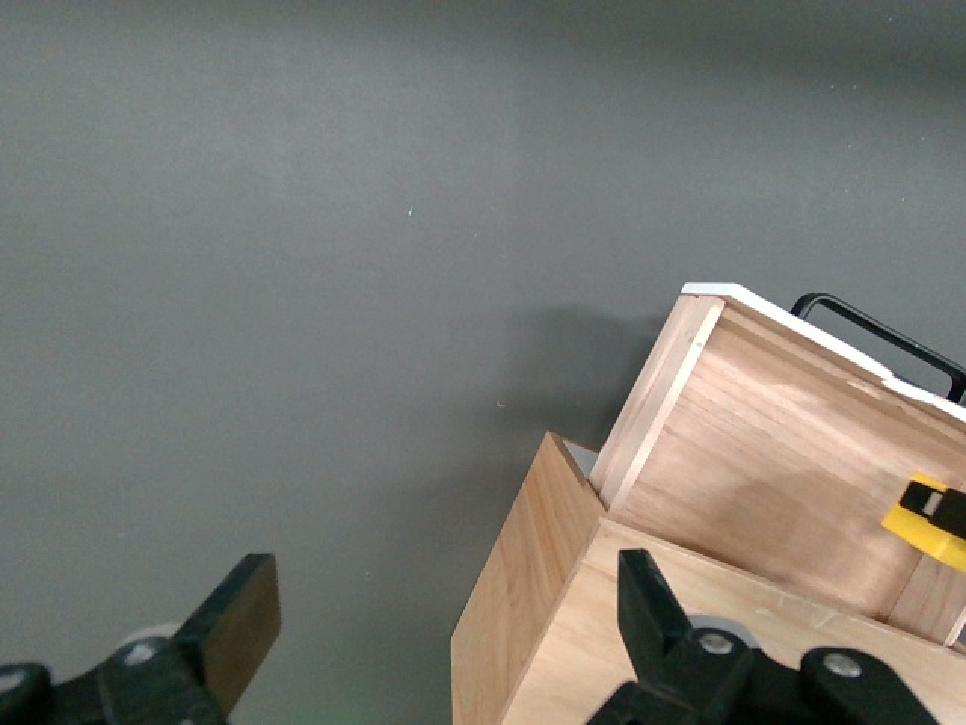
Q: Robot: what's my move to the black handle at x=817, y=298 in my own frame, on all axes?
A: Right: 10.1 inches; up: 3.6 inches; forward: 11.0 inches.
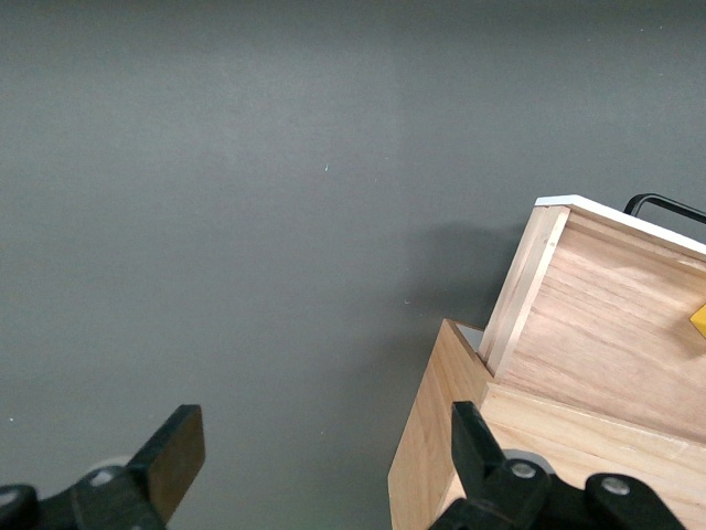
Q: Robot: what's my move to the black handle at x=663, y=201 in my own frame, on all axes?
A: Right: 12.0 inches; up: 4.2 inches; forward: 9.9 inches.
